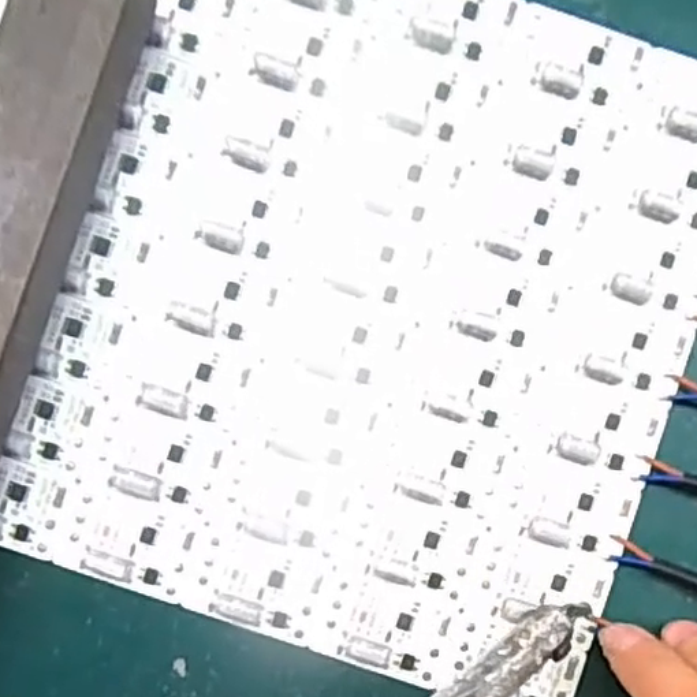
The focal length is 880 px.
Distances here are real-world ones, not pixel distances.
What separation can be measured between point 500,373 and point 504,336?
1.1cm

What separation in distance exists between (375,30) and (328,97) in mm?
24

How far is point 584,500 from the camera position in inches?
10.05

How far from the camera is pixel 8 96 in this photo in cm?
26.3

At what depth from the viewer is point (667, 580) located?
0.825 feet

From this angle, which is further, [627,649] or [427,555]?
[427,555]

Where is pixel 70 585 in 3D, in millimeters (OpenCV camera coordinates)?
(-82, 71, 256)

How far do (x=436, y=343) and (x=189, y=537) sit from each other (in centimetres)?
9.3

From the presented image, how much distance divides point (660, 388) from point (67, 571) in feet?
0.607

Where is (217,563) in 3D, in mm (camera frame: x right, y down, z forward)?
(-39, 64, 257)

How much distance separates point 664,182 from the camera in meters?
0.272

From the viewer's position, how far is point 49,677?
0.255 meters

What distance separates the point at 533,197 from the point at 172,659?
0.175 m

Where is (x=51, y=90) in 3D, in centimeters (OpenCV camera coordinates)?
(-8.0, -6.7, 26.0)

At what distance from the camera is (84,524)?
25.9 centimetres

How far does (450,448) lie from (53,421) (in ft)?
0.386

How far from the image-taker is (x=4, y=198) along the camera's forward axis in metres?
0.255

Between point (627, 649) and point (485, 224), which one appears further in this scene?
point (485, 224)

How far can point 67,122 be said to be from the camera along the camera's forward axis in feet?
0.838

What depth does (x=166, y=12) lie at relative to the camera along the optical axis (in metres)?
0.283
